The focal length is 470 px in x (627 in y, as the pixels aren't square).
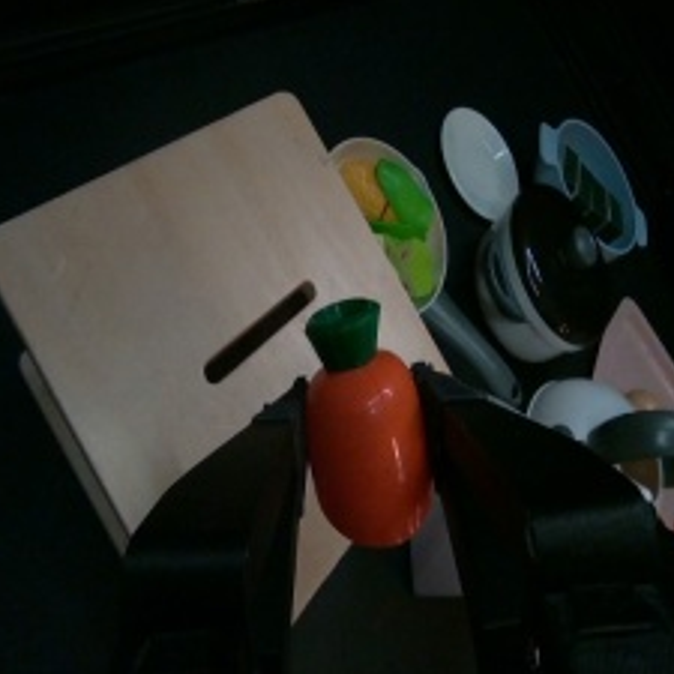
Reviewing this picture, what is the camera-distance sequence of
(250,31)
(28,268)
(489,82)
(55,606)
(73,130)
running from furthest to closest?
(489,82) > (250,31) > (73,130) > (55,606) > (28,268)

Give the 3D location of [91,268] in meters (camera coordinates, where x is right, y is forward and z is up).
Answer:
(-0.092, 0.179, 0.019)

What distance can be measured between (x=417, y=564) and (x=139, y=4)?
365mm

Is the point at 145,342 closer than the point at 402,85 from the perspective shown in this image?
Yes

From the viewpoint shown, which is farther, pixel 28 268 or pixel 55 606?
pixel 55 606

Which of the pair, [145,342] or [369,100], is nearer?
[145,342]

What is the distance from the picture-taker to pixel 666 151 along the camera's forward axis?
633 mm

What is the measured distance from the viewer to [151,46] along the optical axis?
0.354 m

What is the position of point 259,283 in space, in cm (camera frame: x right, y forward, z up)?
(-3.4, 20.5, 1.8)

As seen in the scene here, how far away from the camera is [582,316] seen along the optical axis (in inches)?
14.79

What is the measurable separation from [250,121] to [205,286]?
0.230 ft

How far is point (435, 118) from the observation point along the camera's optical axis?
47.5cm

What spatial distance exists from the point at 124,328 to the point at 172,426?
0.033 meters

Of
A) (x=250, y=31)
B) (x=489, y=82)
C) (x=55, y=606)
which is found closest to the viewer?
(x=55, y=606)

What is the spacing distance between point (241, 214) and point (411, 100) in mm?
314

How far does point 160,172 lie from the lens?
0.199 metres

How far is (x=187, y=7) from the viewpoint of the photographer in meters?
0.369

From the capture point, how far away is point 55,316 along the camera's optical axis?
0.557 feet

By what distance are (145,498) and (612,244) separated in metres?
0.488

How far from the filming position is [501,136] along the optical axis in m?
0.514

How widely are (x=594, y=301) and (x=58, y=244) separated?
380 millimetres

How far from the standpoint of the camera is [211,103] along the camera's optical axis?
366 millimetres

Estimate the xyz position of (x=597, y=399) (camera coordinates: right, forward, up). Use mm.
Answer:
(206, 363, -38)
